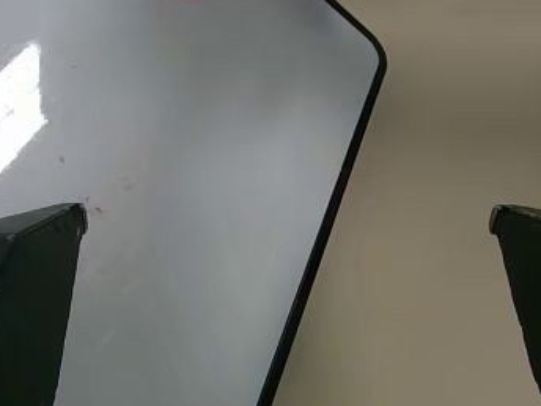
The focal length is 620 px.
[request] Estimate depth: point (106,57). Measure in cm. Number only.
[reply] 19
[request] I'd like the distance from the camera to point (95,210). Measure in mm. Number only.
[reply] 175
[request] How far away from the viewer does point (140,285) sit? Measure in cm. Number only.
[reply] 18
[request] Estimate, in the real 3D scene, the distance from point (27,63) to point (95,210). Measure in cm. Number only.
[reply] 5
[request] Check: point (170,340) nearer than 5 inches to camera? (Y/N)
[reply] N
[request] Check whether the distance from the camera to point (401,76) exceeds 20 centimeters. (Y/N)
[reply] Y
